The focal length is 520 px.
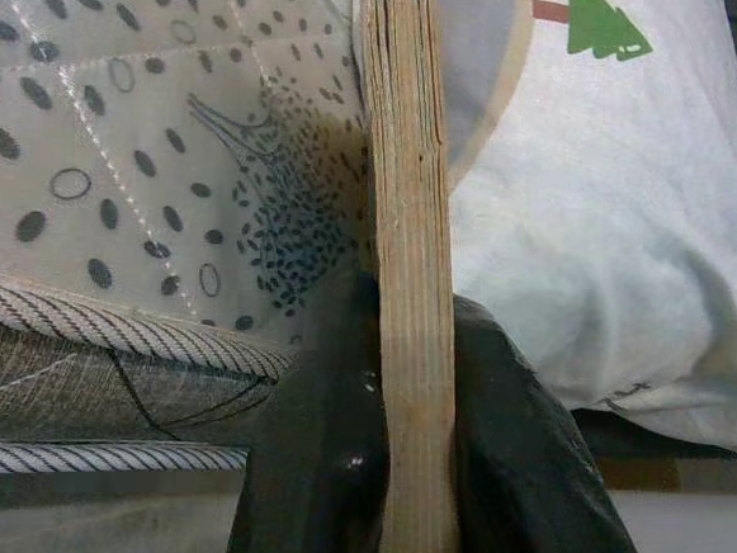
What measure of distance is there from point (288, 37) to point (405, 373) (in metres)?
0.191

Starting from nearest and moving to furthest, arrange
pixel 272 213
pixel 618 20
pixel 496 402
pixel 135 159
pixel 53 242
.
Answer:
pixel 496 402, pixel 53 242, pixel 135 159, pixel 272 213, pixel 618 20

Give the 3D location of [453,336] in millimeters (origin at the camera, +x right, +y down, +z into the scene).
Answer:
(12, 8, 73)

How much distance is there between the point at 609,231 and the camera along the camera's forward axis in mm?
214

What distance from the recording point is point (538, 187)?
210mm

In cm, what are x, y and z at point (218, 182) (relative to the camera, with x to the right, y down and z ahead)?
(-4.8, -3.1, 16.7)

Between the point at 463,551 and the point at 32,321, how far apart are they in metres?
0.103

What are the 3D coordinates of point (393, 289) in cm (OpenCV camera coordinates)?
(0.3, 0.2, 7.0)

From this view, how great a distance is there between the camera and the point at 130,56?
14.8 cm

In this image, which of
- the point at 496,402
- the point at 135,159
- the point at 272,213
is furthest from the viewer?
the point at 272,213

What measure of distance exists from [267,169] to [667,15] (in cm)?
19.3

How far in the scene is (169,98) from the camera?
0.157 m

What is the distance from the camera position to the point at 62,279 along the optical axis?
0.122 m

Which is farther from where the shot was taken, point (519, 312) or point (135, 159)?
point (519, 312)

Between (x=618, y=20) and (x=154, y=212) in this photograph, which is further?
(x=618, y=20)

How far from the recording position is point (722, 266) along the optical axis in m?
0.240

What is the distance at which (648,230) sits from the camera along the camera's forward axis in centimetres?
21.9

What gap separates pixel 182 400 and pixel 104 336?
3.4 cm

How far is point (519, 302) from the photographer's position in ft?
0.707

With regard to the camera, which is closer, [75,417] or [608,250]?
[75,417]

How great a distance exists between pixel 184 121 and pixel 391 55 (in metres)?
0.102

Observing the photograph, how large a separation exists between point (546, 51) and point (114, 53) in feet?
0.562

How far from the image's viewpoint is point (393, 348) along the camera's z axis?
0.221 ft
